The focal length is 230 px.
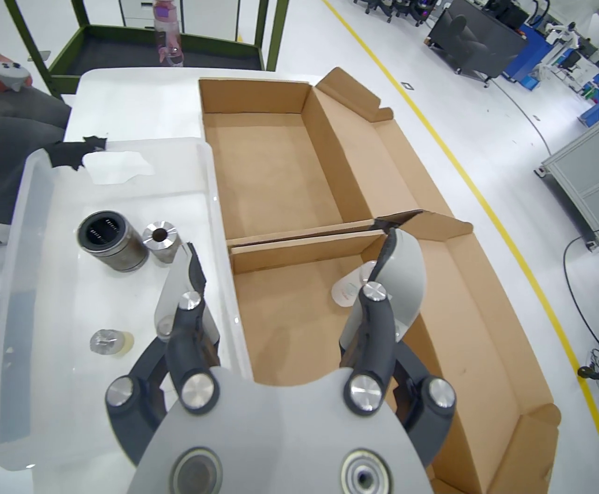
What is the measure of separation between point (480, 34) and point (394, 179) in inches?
143.01

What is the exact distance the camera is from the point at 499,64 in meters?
2.731

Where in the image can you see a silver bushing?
(162,238)

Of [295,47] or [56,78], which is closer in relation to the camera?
[56,78]

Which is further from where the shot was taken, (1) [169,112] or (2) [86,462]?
(1) [169,112]

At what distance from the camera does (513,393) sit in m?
0.326

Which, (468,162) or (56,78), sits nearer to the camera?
(56,78)

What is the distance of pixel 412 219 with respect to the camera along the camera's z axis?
30.1cm

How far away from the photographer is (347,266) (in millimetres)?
353

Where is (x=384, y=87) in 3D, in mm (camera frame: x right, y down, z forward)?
(841, -1355, 1945)

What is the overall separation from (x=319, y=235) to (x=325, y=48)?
2.487m

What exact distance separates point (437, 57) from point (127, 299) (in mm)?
4203

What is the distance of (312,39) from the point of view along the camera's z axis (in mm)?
2053

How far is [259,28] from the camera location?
82.5cm

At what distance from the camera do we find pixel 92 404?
223mm

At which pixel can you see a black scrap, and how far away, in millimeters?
[70,151], 243 millimeters

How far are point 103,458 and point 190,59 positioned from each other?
1103 mm

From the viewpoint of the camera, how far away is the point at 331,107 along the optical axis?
1.436 ft

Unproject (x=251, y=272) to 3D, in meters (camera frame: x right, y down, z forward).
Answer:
(-0.057, 0.049, 0.318)

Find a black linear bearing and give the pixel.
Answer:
[112,238]

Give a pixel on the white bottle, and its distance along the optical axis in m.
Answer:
[345,287], 0.285 m
